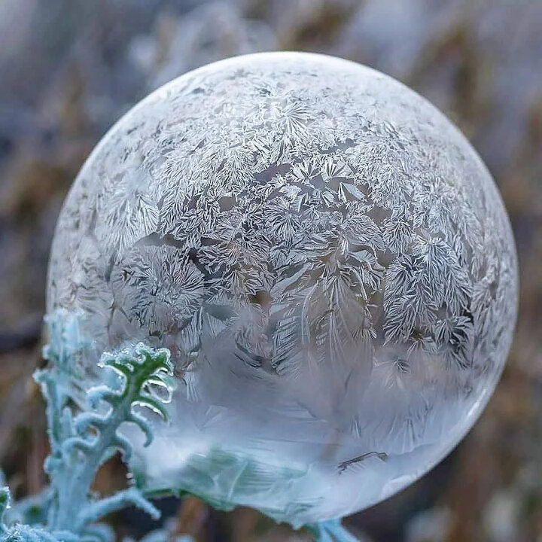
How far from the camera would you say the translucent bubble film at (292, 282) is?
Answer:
7.0 inches
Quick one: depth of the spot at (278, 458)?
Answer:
7.5 inches
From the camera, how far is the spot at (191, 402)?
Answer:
7.3 inches
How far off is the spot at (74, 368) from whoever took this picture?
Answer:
7.8 inches
